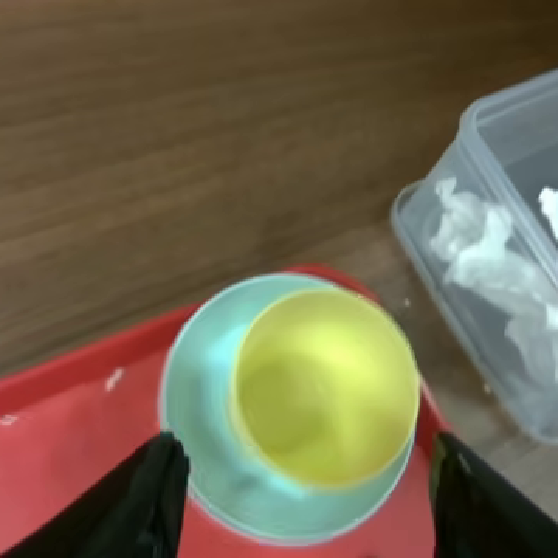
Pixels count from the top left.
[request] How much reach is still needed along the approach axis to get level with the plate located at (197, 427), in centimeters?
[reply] About 9.7 cm.
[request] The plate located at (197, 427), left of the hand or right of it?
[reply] Left.
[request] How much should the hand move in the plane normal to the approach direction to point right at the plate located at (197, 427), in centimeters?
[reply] 4.8 cm left, then 8.0 cm down.
